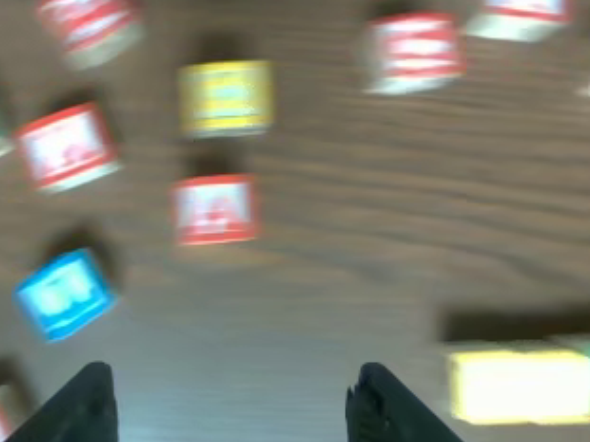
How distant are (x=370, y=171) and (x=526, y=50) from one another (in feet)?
0.355

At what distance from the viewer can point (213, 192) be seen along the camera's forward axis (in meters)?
0.280

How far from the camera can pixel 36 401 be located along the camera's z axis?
0.965 feet

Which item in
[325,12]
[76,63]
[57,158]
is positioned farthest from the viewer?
[325,12]

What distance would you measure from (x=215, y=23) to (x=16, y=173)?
0.419 feet

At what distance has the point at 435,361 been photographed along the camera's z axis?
324mm

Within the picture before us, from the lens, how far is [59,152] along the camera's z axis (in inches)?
10.63

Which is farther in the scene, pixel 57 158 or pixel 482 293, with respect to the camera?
pixel 482 293

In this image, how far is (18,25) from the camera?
298mm

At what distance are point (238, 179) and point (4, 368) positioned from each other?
0.148m

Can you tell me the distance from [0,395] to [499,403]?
229 millimetres

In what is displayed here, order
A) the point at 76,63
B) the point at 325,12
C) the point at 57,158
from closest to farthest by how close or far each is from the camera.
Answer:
the point at 57,158 < the point at 76,63 < the point at 325,12

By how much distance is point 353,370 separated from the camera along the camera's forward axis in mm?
318

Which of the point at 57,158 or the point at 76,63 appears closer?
the point at 57,158

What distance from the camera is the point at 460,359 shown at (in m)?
0.298

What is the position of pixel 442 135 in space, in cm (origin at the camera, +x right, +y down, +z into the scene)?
(7.6, -4.5, 32.9)

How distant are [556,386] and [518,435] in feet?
0.144

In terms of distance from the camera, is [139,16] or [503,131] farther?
[503,131]

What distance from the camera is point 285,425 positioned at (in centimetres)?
31.2

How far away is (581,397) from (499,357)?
0.137ft

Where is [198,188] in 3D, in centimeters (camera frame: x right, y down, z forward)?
(-4.5, -1.5, 27.9)

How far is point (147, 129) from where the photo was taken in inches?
12.06

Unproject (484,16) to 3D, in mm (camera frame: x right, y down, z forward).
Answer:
(97, -106, 323)
